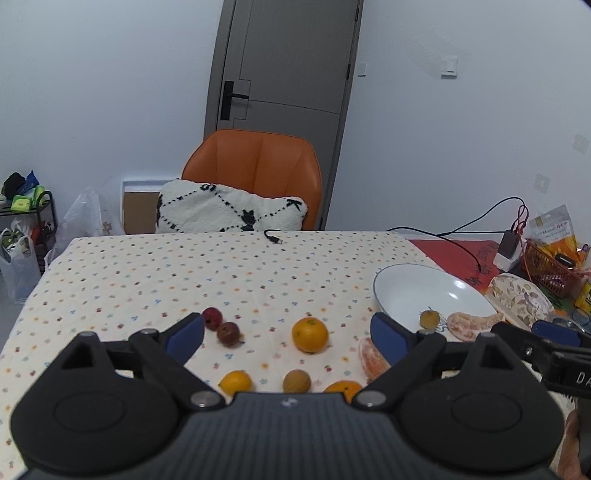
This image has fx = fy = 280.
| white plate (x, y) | (406, 284) |
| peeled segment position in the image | (372, 358) |
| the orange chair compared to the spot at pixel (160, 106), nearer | orange chair |
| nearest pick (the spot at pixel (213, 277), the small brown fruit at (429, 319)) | small brown fruit at (429, 319) |
